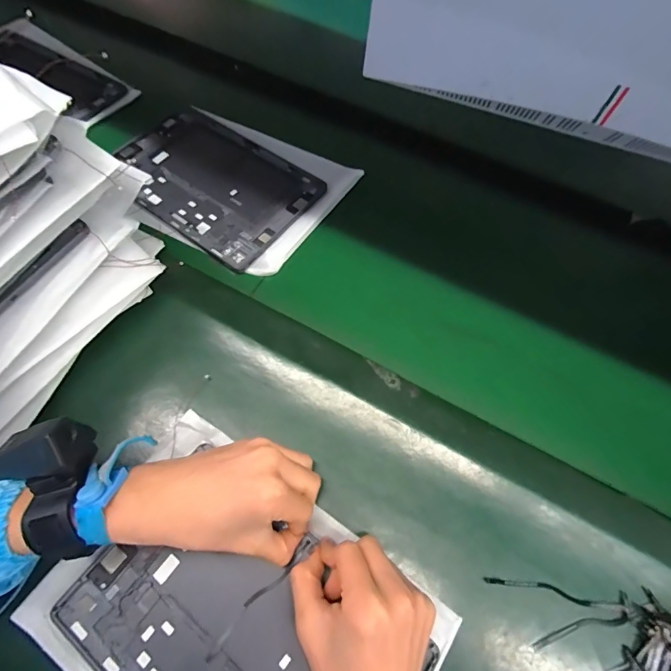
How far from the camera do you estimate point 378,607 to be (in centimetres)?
25.7

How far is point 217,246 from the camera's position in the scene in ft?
1.552

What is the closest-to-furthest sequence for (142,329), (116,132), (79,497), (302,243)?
(79,497) → (142,329) → (302,243) → (116,132)

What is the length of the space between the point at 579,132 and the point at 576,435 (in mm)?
307

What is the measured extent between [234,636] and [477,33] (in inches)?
21.96

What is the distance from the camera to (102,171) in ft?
1.083

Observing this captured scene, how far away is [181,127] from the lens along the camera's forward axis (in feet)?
1.852

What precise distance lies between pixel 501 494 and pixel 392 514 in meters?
0.098

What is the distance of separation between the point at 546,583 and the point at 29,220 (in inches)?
19.56

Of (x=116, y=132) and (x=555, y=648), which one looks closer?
(x=555, y=648)

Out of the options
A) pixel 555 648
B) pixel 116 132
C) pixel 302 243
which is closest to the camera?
pixel 555 648

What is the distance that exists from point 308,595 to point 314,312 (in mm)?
272

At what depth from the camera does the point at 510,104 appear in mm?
410

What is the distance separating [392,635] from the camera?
0.843 ft

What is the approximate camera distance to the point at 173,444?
0.375 meters

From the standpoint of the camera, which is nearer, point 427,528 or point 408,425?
point 427,528

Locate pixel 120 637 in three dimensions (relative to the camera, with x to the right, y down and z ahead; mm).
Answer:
(-166, 232, 313)

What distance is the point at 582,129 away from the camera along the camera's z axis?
16.29 inches

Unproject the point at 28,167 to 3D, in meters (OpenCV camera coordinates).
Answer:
(-0.221, -0.121, 0.293)

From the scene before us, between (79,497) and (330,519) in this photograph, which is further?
(330,519)

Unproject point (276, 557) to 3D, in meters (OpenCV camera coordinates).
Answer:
(-0.044, 0.167, 0.306)

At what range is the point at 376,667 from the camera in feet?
0.827

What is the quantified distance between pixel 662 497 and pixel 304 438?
32.1 centimetres
